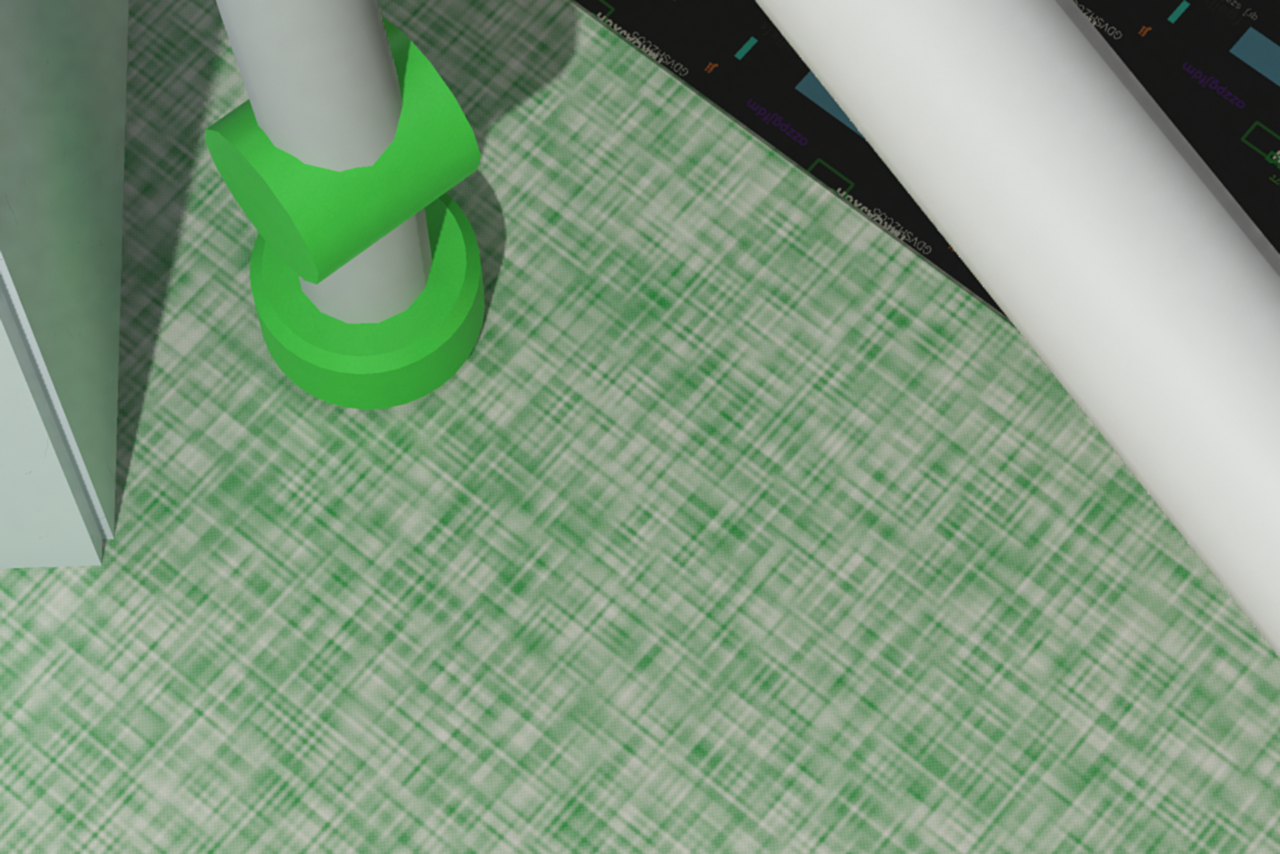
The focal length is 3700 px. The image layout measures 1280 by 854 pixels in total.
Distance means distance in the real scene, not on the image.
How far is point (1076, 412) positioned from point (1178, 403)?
0.54m

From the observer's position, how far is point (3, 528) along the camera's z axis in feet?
3.54

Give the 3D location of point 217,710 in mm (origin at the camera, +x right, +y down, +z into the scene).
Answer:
(-125, 84, 1090)

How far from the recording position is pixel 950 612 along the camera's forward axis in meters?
1.10

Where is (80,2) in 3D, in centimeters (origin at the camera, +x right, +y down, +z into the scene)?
(-16.3, -12.4, 107.7)

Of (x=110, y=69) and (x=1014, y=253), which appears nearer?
(x=1014, y=253)

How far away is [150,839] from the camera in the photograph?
3.527ft

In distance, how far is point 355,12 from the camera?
963mm

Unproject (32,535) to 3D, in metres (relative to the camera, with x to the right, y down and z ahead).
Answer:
(-0.178, 0.032, 1.084)

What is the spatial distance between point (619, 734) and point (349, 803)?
3.21 inches

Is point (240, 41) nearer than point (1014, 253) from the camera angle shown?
No

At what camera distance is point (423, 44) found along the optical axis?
1175mm

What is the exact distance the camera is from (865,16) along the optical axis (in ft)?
1.96

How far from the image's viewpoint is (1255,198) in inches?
71.86

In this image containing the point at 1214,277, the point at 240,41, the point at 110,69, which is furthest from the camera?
the point at 110,69

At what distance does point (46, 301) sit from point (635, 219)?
0.22 meters

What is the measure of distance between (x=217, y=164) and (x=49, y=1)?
67mm

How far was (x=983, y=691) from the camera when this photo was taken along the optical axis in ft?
3.58

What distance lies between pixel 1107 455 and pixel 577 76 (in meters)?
0.21

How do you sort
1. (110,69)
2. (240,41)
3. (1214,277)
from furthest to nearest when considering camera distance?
1. (110,69)
2. (240,41)
3. (1214,277)

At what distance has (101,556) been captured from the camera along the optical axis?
1.11 meters

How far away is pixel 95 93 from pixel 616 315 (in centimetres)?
17.2

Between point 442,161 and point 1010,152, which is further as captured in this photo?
point 442,161
